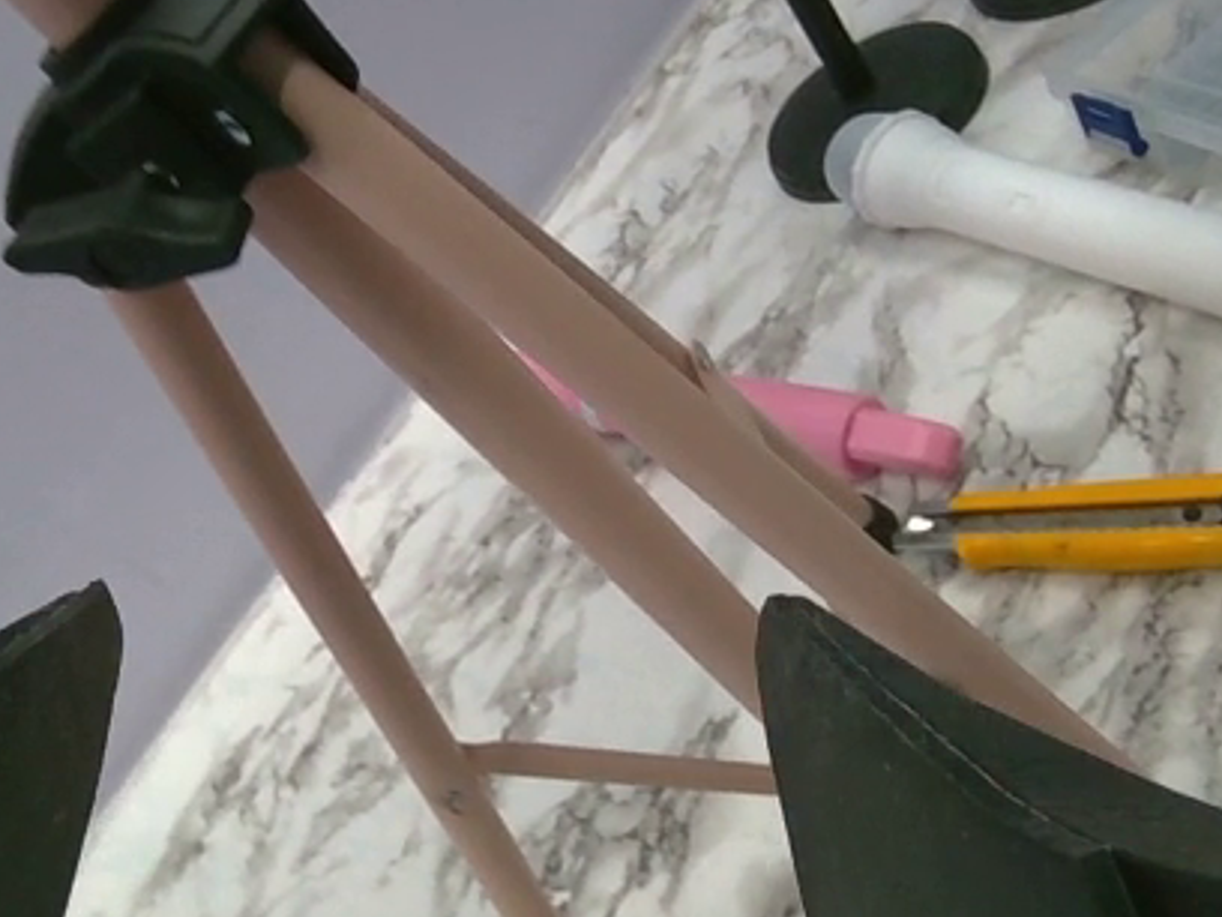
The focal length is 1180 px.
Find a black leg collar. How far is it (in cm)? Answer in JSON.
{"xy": [151, 118], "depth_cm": 16.7}
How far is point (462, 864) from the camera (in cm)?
46.3
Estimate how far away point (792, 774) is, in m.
0.135
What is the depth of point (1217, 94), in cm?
40.0
